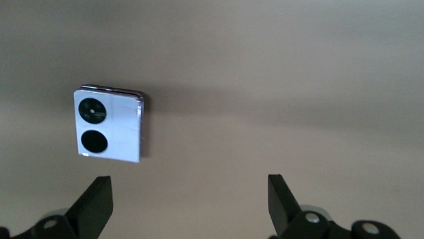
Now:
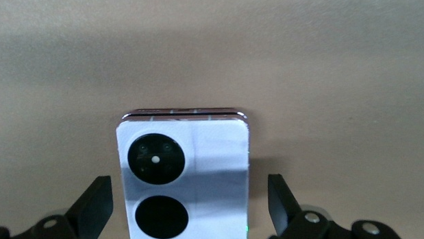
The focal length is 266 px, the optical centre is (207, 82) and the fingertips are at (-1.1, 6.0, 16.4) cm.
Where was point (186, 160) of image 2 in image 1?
[107, 113]
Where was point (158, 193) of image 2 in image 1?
[93, 128]
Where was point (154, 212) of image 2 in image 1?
[90, 138]
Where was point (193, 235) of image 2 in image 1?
[110, 153]
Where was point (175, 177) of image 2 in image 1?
[101, 121]
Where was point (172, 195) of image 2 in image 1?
[99, 130]
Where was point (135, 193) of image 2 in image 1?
[81, 127]
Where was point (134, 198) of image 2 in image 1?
[81, 129]
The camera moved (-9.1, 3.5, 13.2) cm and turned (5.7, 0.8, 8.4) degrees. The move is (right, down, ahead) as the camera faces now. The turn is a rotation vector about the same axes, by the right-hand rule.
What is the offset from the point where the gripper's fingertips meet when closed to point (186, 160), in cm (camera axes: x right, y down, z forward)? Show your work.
Match in image 1: (107, 113)
Lens distortion: small
Without the rotation = (107, 113) rotated by (-5.7, -0.8, -8.4) degrees = (108, 155)
Shift in x = 108 - 186 = -78 px
Pixels from centre = 108 - 207 = -99 px
Depth = (focal length * move right - pixels from centre * move ahead) / shift = (266 * (-9.1) - (-99) * 13.2) / (-78) = (-2420.6 - (-1306.8)) / (-78) = -1113.8 / (-78) = 14.3 cm
Right of the camera = (x - centre x) * depth / focal length = (186 - 207) * 14.3 / 266 = -1.1 cm
Down from the camera = (y - centre y) * depth / focal length = (160 - 82) * 14.3 / 266 = 4.2 cm
From the fingertips = (right, down, depth) - fingertips = (-1.1, 4.2, 14.3) - (-1.1, 6.0, 16.4) = (0.0, -1.8, -2.1) cm
Would closing now pinch that exact spot? no
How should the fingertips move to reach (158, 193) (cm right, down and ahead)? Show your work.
Match in image 1: (93, 128)
Lens distortion: small
Without the rotation = (93, 128) rotated by (-5.7, -0.8, -8.4) degrees = (96, 173)
Shift in x = 96 - 158 = -62 px
Pixels from centre = 96 - 207 = -111 px
Depth = (focal length * move right - pixels from centre * move ahead) / shift = (266 * (-9.1) - (-111) * 13.2) / (-62) = (-2420.6 - (-1465.2)) / (-62) = -955.4 / (-62) = 15.4 cm
Right of the camera = (x - centre x) * depth / focal length = (158 - 207) * 15.4 / 266 = -2.8 cm
Down from the camera = (y - centre y) * depth / focal length = (193 - 82) * 15.4 / 266 = 6.4 cm
From the fingertips = (right, down, depth) - fingertips = (-2.8, 6.4, 15.4) - (-1.1, 6.0, 16.4) = (-1.7, 0.4, -1.0) cm
Would closing now pinch that exact spot? yes
